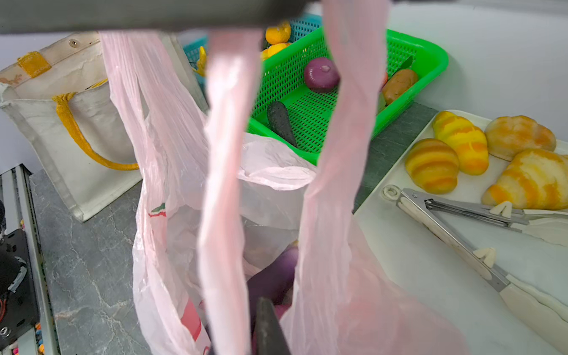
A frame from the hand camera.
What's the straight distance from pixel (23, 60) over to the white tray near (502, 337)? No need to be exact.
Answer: About 75 centimetres
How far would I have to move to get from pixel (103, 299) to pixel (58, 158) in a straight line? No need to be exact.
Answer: About 21 centimetres
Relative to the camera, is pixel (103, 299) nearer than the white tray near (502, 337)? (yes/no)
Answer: No
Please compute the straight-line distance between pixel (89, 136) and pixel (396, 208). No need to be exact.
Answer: About 46 centimetres
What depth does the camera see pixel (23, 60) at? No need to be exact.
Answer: About 42 centimetres
